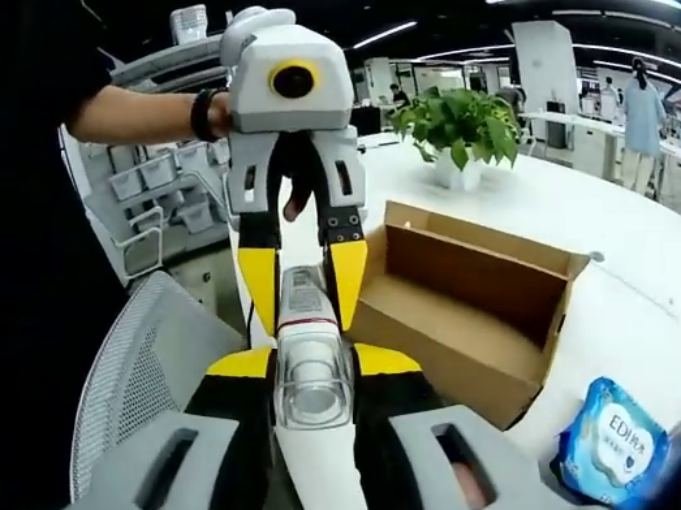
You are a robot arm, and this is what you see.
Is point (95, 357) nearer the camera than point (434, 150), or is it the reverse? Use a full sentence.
In this photo, of point (95, 357) and point (434, 150), the one closer to the camera is point (95, 357).
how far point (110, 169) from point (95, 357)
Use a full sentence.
The estimated distance from point (95, 357) to point (110, 169) is 271.1 cm.
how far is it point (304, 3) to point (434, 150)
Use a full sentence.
The straight-line distance between point (304, 3) and point (434, 150) is 408.6 cm.
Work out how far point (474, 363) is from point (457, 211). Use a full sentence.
The estimated distance from point (457, 211) to point (474, 363) is 47.9 cm.
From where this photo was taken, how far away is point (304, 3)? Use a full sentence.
The picture puts point (304, 3) at a depth of 277.8 cm.
